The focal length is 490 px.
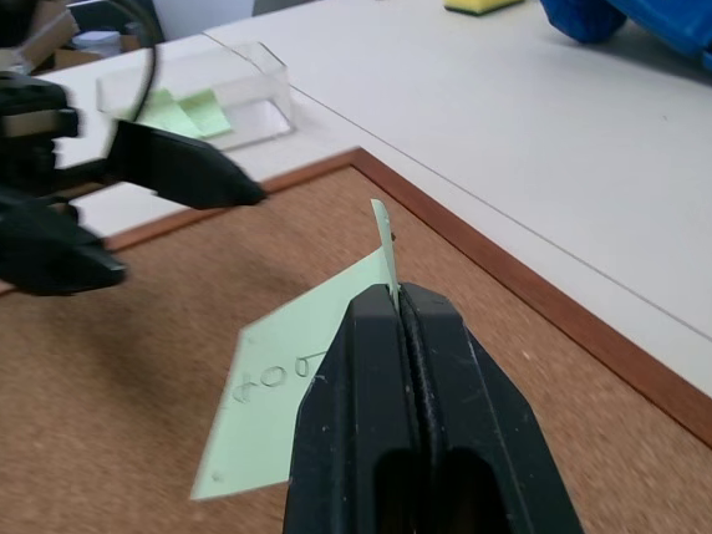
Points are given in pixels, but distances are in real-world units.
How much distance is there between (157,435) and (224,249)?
11.6cm

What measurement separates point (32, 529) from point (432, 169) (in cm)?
29.3

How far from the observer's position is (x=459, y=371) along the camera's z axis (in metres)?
0.068

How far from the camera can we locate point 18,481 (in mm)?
181

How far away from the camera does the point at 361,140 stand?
0.392 metres

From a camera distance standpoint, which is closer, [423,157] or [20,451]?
[20,451]

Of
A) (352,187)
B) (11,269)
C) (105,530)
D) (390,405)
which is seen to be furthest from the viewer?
(352,187)

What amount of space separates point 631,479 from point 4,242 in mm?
205

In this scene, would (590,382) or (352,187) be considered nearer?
(590,382)

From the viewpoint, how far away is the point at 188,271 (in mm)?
267

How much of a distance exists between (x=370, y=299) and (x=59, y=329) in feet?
0.712

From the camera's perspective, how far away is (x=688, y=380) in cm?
19.8

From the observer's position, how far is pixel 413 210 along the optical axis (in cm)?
29.0

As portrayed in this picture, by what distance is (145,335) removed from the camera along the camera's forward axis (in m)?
0.233

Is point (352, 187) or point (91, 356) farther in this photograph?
point (352, 187)

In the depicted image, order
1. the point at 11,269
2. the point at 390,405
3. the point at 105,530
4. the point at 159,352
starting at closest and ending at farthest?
the point at 390,405
the point at 11,269
the point at 105,530
the point at 159,352

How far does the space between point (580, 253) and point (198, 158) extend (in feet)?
0.657

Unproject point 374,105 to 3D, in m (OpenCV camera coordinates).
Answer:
(0.016, -0.146, 0.439)

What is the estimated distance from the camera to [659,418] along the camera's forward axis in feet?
0.595

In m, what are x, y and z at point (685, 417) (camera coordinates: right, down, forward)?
(0.119, 0.054, 0.179)

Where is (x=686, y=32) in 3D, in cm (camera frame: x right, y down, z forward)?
(27.3, -19.4, 40.1)

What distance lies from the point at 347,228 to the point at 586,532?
7.27 inches

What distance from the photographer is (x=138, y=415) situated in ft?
0.653
